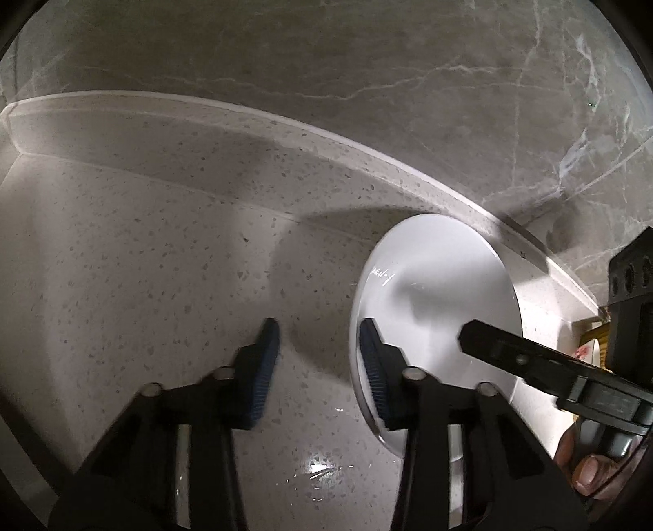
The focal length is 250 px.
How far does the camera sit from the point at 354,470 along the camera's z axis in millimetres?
140

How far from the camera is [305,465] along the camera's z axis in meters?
0.132

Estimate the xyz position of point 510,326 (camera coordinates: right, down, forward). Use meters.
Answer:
(0.135, 0.044, 0.137)

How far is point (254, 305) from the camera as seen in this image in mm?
158

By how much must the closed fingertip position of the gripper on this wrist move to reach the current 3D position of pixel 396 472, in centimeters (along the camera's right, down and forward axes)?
(6.3, 13.6, 1.7)

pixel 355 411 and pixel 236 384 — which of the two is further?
pixel 355 411

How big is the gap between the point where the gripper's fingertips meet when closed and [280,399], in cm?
6.0

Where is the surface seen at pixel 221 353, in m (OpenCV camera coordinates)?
(-0.061, 0.055, 0.142)

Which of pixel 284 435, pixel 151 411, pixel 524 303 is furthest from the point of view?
pixel 524 303

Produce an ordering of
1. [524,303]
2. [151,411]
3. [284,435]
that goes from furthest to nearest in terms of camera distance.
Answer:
[524,303], [284,435], [151,411]

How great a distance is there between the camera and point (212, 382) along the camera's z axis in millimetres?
73

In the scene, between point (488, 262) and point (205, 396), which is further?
point (488, 262)

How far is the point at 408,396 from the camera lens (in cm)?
6.8

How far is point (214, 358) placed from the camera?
0.139 meters

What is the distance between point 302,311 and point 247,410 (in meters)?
0.105

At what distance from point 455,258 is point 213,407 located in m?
0.162

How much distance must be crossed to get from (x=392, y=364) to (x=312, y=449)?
0.112m

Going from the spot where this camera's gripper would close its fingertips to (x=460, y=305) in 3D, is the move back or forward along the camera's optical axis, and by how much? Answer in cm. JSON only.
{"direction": "forward", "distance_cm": 3.3}

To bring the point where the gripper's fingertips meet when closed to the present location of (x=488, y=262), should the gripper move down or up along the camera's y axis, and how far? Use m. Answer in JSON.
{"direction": "up", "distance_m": 0.036}

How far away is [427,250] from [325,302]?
3.05 inches

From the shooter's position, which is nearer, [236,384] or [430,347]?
[236,384]

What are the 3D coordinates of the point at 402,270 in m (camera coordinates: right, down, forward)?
(0.054, 0.004, 0.160)

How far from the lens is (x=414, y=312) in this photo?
0.541 ft

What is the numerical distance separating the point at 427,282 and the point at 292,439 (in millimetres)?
142

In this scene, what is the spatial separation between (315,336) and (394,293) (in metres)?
0.060

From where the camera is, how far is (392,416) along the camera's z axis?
6.2 centimetres

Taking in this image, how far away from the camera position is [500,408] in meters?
0.054
